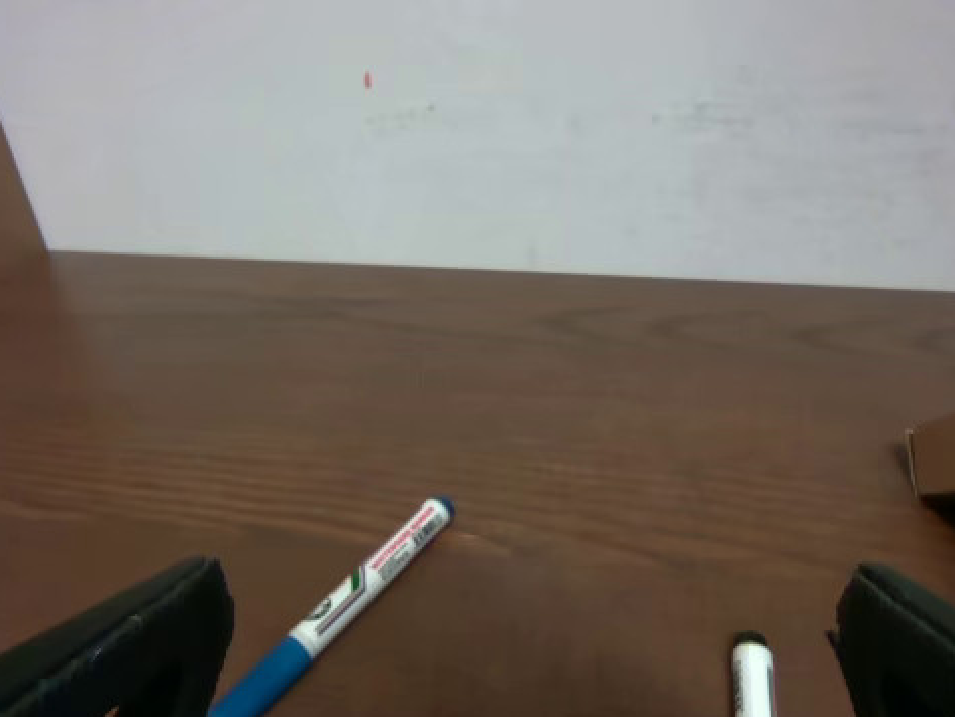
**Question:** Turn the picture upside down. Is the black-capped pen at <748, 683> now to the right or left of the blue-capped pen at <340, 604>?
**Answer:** left

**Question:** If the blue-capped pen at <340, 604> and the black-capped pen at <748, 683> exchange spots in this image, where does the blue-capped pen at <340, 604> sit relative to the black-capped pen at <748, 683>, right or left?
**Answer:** right

